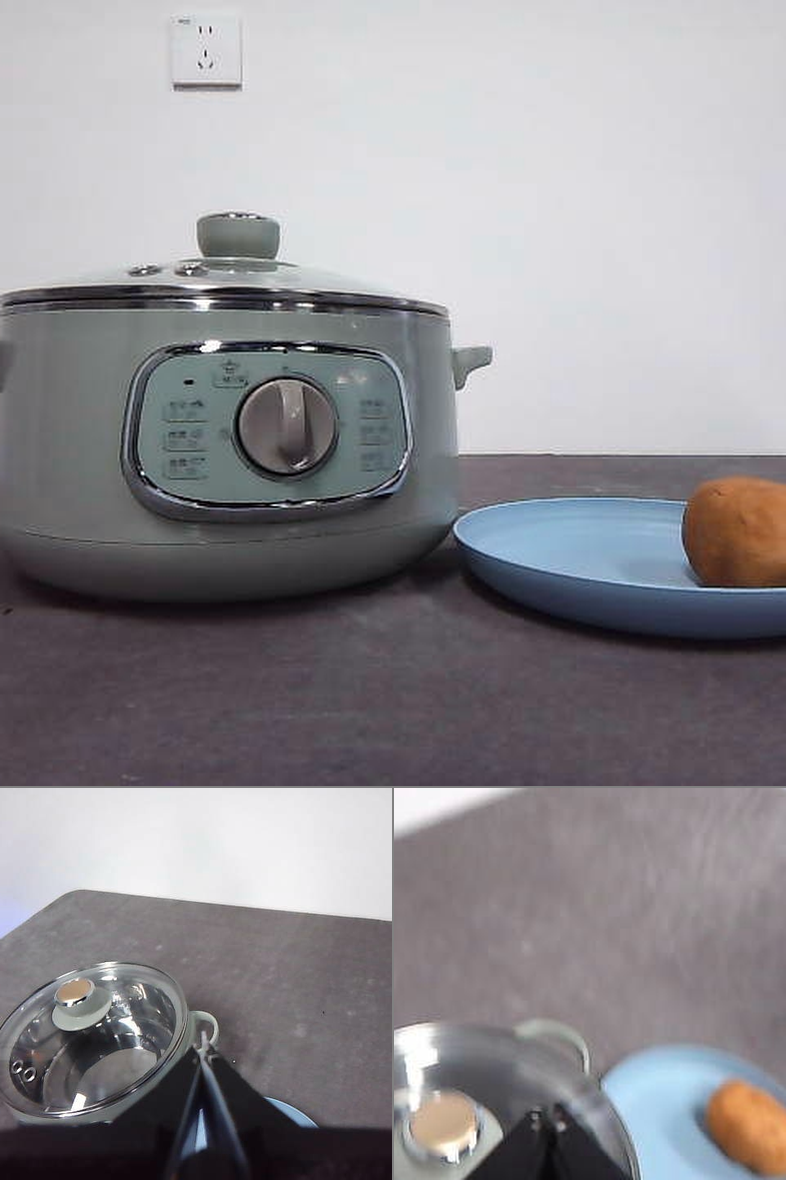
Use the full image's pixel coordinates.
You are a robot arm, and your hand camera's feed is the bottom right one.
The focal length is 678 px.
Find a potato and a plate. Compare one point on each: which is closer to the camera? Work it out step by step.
Potato: at (758, 1128), depth ≈ 57.0 cm
Plate: at (670, 1110), depth ≈ 63.5 cm
Comparison: 57.0 < 63.5
Answer: potato
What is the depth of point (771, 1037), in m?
0.711
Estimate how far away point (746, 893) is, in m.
0.877
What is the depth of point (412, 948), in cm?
77.7
